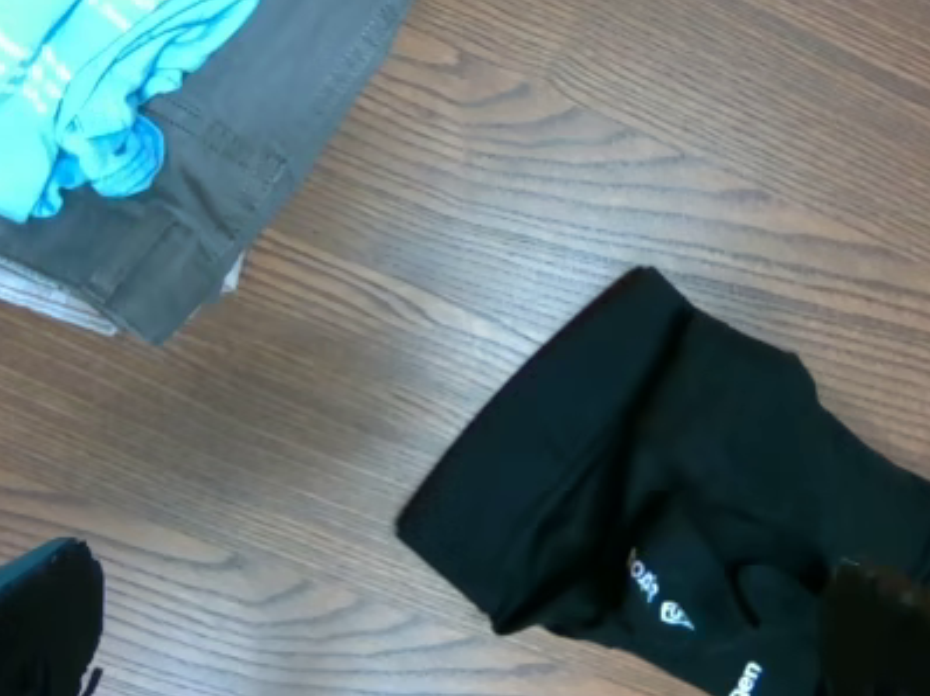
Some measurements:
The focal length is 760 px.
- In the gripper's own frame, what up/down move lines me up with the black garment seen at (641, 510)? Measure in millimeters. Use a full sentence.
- The TCP, moving up or down in the gripper's frame to center on the black garment seen at (641, 510), needs to go 201 mm down.
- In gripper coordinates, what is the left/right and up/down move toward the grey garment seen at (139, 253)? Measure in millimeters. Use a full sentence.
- The in-plane displacement from the gripper axis to the grey garment seen at (139, 253) amounts to 130 mm left and 39 mm down.
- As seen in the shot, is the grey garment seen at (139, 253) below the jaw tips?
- No.
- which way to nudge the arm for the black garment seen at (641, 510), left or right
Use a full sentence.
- With respect to the fingers, the black garment seen at (641, 510) is located on the right.
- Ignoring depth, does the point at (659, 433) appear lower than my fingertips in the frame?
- No.
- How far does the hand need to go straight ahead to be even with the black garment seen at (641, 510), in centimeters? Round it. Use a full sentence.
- Projected onto the approach axis, the distance from the fingertips to the black garment seen at (641, 510) comes to 25 cm.
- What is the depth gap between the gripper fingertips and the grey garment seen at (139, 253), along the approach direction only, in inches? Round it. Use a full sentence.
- The fingertips would draw level with the grey garment seen at (139, 253) after a forward move of 8 in.
